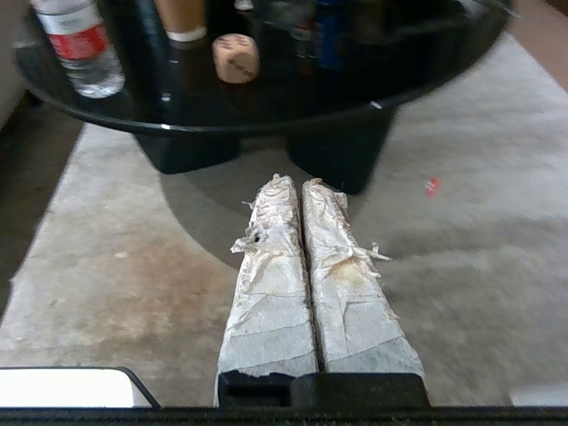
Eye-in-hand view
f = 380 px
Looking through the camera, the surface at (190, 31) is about 24 in away.
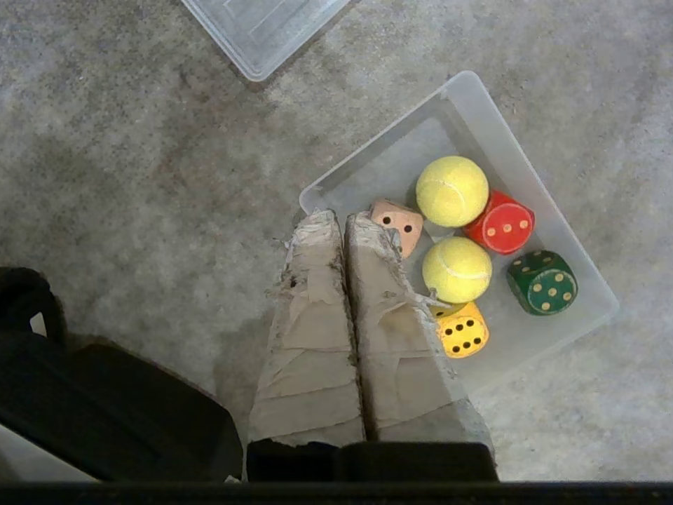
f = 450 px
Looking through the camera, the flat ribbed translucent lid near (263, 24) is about 16 in away.
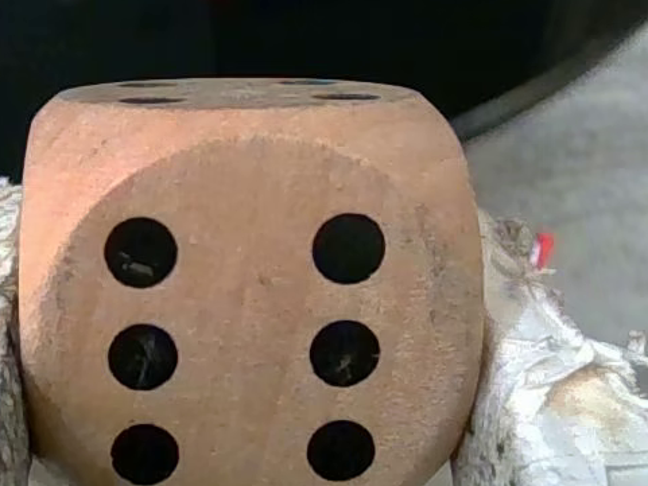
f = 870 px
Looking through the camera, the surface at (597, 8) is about 20 in away.
